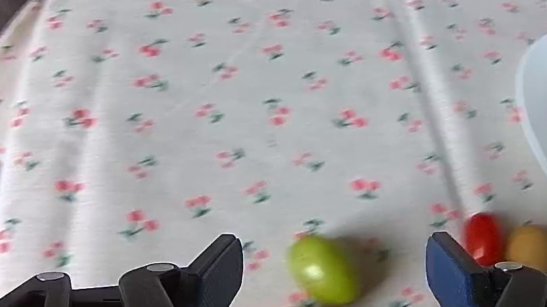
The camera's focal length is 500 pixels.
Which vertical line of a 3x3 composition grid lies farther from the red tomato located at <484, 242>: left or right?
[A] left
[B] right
[A] left
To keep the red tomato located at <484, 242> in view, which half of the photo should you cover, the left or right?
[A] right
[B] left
[B] left
